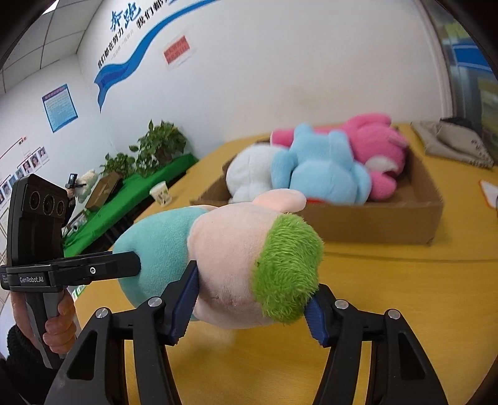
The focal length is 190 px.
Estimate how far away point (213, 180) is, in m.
0.688
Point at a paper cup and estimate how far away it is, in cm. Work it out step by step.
Position in the image: (161, 192)
Edge pixels: (155, 184), (166, 205)
Span in the image = sqrt((166 - 155)**2 + (205 - 184)**2) = 24 px
Real span ~ 8.4 cm
Distance from the camera = focal length * real span / span in the image = 190 * 8.4 / 24 = 66.5 cm
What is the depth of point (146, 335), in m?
0.053
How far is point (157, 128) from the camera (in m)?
1.232
